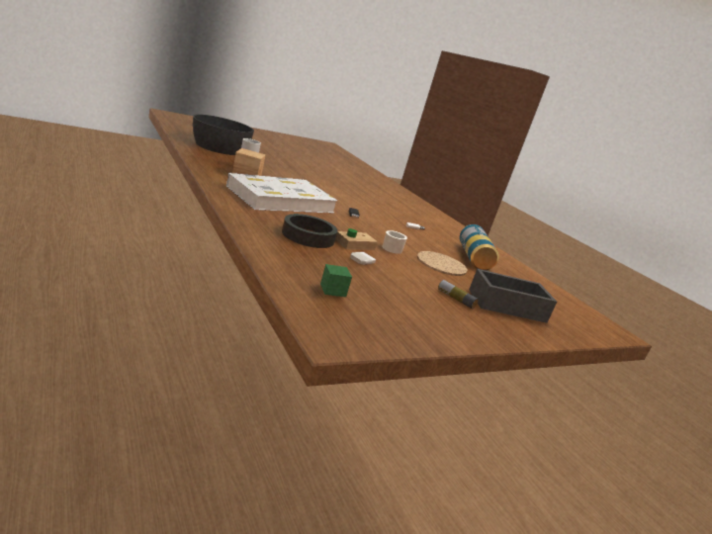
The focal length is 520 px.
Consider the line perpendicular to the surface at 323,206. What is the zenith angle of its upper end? 89 deg
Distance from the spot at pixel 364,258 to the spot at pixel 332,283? 15.6 cm
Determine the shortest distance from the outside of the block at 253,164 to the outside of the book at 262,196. 3.6 cm
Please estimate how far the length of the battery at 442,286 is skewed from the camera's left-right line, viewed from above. 43 deg
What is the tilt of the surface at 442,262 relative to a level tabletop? 0 deg
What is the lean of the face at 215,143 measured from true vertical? 19 deg
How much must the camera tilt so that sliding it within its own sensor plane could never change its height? 69 deg
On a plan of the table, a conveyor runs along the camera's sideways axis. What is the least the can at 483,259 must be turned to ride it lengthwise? 89 deg
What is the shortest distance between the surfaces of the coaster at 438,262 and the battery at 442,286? 7.5 cm
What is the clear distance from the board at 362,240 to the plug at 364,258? 2.6 cm
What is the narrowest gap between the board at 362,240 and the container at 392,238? 2.4 cm
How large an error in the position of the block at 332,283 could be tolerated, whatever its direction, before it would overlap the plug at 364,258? 10.6 cm
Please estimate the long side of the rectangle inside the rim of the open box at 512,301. 10.4 cm
